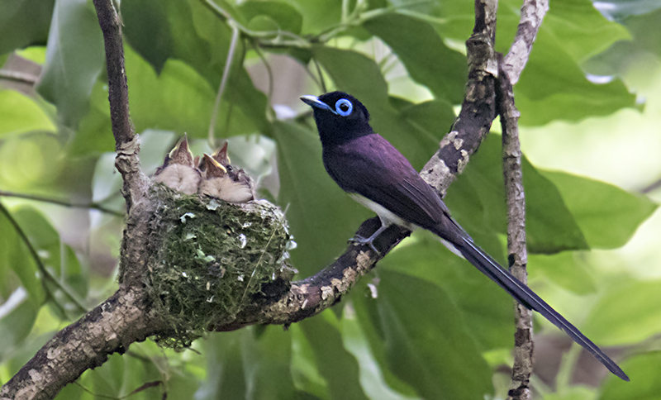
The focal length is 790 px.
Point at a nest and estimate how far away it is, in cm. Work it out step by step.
Position in the image: (213, 261)
Endpoints: (157, 311), (276, 207)
Size in pixels = sqrt((276 - 157)**2 + (311 - 207)**2) = 158 px
Actual size ~ 7.8 cm
Depth = focal length * actual size / size in pixels = 790 * 7.8 / 158 = 39.0 cm
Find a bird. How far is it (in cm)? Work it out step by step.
Position in the image: (409, 198)
Endpoints: (302, 99), (627, 379)
Size in pixels = sqrt((627 - 302)**2 + (379 - 99)**2) = 429 px
Actual size ~ 24.8 cm
Depth = focal length * actual size / size in pixels = 790 * 24.8 / 429 = 45.7 cm
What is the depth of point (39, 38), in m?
0.481
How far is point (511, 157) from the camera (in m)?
0.454
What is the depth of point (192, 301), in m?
0.379
